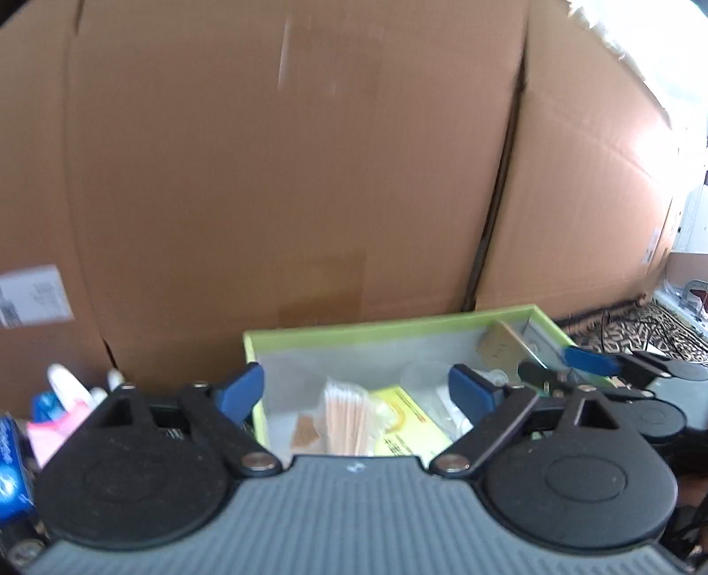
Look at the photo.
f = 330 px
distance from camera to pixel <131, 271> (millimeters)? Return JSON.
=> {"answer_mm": 182}
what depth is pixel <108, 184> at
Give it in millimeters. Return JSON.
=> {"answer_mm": 150}
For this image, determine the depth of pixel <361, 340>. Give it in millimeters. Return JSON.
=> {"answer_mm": 259}
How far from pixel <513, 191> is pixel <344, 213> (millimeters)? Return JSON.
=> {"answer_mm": 171}
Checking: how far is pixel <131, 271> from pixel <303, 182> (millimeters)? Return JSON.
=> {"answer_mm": 131}
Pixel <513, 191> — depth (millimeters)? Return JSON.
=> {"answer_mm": 280}
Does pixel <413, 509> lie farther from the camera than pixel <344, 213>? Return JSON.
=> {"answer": false}
